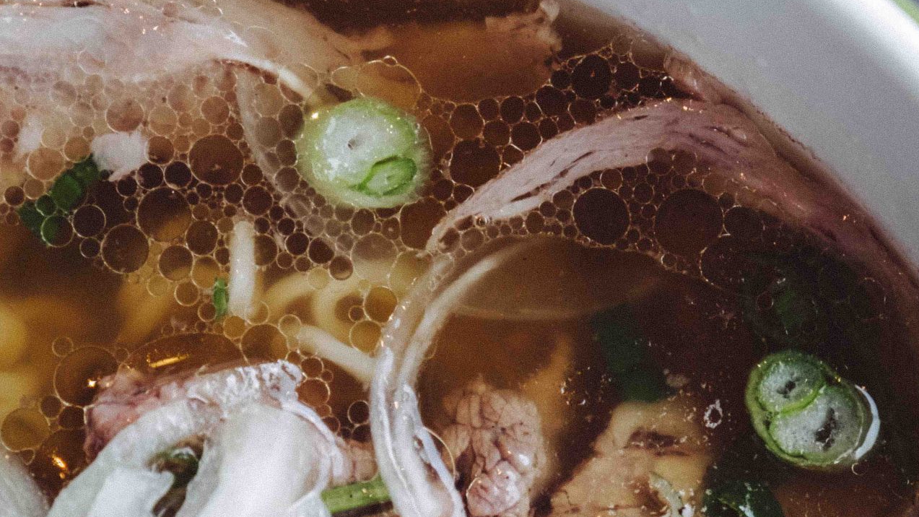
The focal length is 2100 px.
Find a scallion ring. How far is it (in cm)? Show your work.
Pixel: (810, 413)
Endpoints: (751, 372), (869, 450)
Span in the image = √((869 − 751)² + (450 − 372)²) = 141 px
Real span ≈ 1.5 cm
Depth = focal length × real span / span in the image = 2100 × 1.5 / 141 = 22.3 cm
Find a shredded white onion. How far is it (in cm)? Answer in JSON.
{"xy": [407, 429], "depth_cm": 22.9}
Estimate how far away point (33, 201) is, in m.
0.235
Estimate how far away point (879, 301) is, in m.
0.228
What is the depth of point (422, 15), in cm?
23.7
